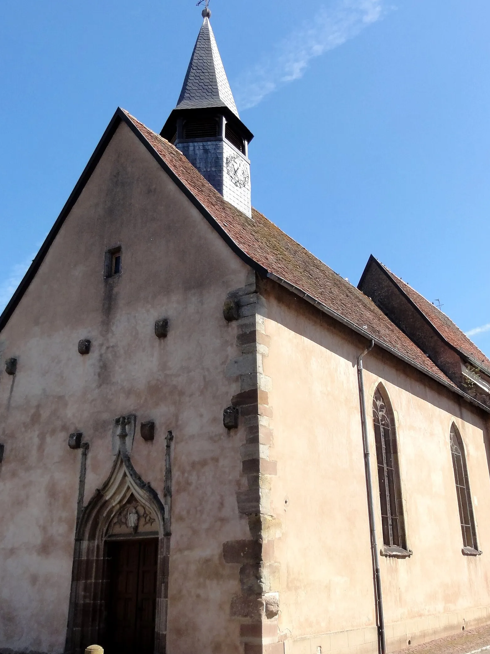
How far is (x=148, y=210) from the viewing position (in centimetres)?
1236

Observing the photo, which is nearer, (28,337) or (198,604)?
(198,604)

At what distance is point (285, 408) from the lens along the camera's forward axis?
986 centimetres

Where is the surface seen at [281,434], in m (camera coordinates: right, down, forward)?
(0.56, 1.66, 9.54)

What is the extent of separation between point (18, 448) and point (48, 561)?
2.53m

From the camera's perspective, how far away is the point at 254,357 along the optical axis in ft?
31.3

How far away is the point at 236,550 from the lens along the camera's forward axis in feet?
28.5

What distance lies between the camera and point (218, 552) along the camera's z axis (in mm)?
8895

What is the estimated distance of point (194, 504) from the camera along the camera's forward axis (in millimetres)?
9428

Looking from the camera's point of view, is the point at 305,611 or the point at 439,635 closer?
the point at 305,611

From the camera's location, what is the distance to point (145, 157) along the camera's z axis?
12.9m

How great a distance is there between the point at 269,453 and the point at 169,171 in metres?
5.89

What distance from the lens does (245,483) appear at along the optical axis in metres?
8.92

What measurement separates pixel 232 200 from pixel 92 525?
7.82 meters

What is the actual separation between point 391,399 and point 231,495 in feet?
18.7

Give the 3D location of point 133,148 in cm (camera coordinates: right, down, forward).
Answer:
(-233, -371, 1321)

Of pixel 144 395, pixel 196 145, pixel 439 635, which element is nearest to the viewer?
pixel 144 395

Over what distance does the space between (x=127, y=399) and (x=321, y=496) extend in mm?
3760

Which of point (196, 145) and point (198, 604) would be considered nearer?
point (198, 604)

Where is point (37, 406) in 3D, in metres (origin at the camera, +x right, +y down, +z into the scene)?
(-4.18, 1.61, 12.55)

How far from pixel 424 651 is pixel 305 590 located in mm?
3828

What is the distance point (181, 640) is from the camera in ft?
29.1

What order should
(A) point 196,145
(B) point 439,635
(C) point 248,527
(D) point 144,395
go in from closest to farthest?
1. (C) point 248,527
2. (D) point 144,395
3. (B) point 439,635
4. (A) point 196,145
